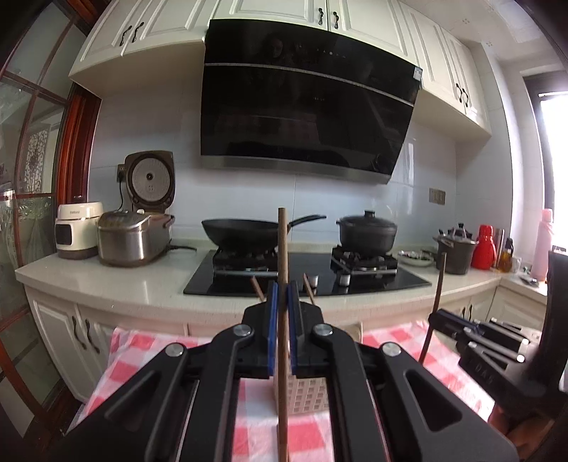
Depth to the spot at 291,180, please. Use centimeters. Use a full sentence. The distance between the lens and the spot at 291,180 is 103.1 centimeters.
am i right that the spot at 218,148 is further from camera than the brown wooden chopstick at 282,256 yes
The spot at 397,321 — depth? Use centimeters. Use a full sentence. The spot at 397,321 lies at roughly 55.5 centimeters from the camera.
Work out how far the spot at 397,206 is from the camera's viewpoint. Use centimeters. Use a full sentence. The camera sees the spot at 397,206 at a depth of 115.8 centimeters.
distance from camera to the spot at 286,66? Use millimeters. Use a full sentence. From where the picture was taken, the spot at 286,66 is about 639 millimeters away.
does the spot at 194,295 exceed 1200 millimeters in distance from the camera no
